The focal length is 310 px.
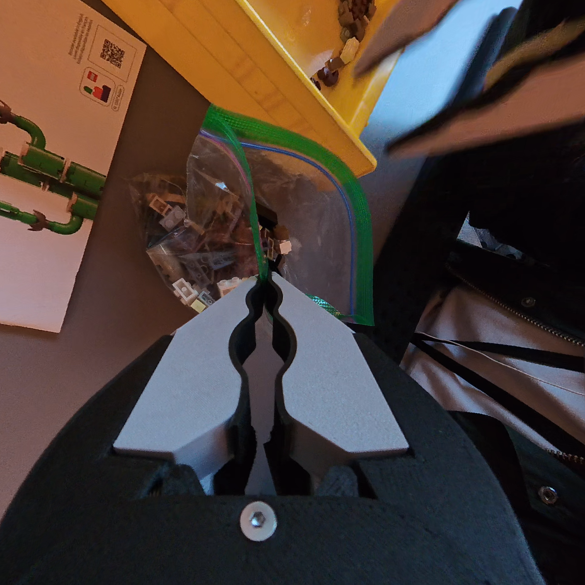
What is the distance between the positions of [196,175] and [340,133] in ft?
0.29

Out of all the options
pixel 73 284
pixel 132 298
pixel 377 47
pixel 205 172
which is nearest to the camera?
pixel 377 47

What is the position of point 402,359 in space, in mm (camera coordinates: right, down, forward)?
(139, 88, 413)

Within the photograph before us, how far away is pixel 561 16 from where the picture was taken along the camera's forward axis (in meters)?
0.16

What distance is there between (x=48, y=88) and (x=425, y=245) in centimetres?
36.9

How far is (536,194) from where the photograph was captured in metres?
0.37

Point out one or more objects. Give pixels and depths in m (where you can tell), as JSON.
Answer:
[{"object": "bag", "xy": [250, 222]}, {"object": "yellow bin", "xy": [258, 54], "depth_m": 0.167}]

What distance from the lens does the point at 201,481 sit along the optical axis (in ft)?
0.23

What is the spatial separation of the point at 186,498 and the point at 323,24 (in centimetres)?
35.6

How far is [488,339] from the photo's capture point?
372 mm

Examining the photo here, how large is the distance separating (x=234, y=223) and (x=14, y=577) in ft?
0.54

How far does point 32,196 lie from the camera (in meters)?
0.18

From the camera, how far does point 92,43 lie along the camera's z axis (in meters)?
0.19

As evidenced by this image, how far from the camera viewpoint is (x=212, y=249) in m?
0.19

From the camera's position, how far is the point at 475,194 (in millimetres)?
405

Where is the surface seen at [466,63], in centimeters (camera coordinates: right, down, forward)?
(21.1, -28.0, 41.4)

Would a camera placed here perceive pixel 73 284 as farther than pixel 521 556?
Yes

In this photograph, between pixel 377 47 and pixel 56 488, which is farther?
pixel 377 47
